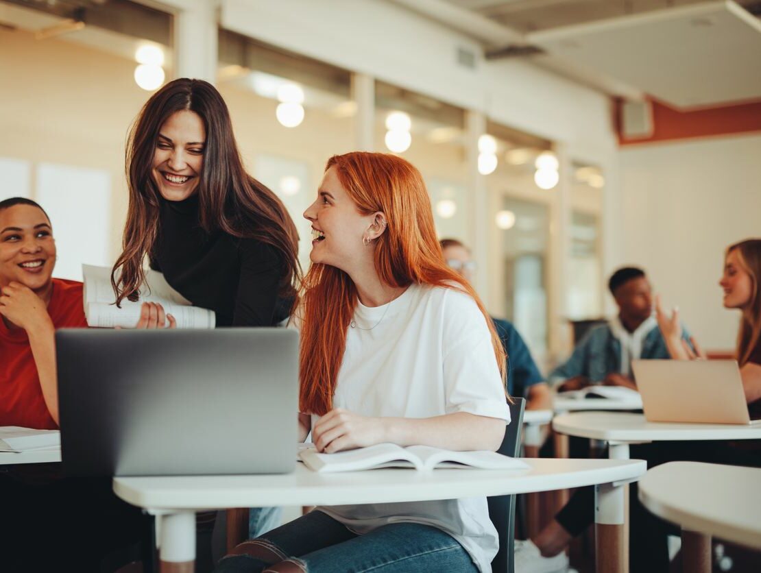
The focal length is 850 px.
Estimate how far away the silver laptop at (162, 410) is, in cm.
130.0
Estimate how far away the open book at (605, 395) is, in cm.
351.6
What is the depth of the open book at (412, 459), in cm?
144.1
